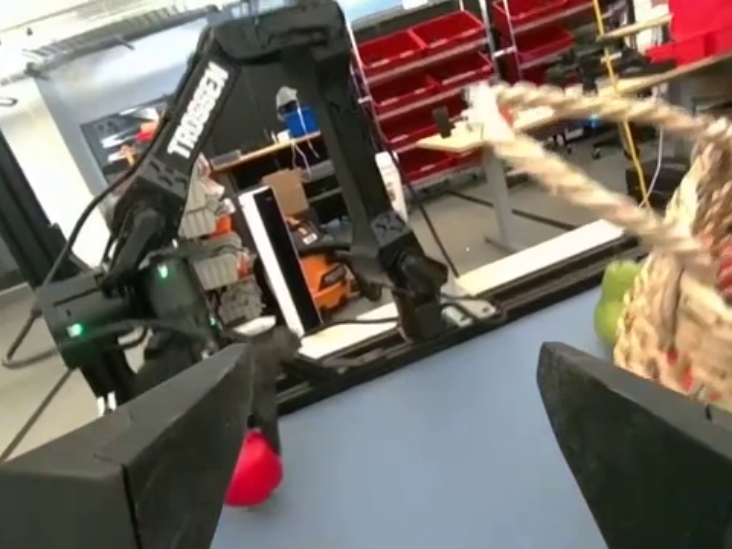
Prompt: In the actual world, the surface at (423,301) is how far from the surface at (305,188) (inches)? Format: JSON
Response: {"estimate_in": 125.3}

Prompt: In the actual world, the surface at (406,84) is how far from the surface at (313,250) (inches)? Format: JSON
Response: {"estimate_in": 70.3}

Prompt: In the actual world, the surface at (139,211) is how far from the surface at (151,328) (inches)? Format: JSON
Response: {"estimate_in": 4.1}

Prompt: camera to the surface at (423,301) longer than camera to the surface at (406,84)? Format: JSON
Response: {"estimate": false}

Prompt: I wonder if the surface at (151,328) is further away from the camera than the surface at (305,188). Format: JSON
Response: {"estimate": false}

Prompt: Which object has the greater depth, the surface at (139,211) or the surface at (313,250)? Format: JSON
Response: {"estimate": "surface at (313,250)"}

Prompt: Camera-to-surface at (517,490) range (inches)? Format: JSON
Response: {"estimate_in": 15.1}

